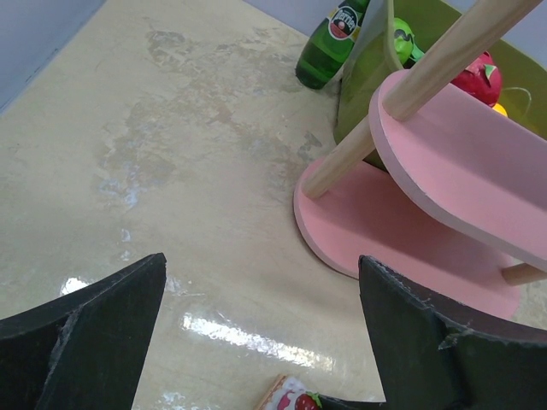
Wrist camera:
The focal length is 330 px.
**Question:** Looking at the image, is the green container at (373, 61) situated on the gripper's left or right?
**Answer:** Should be right.

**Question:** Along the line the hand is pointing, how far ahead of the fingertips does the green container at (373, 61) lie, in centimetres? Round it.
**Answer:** That'd be 36 centimetres.

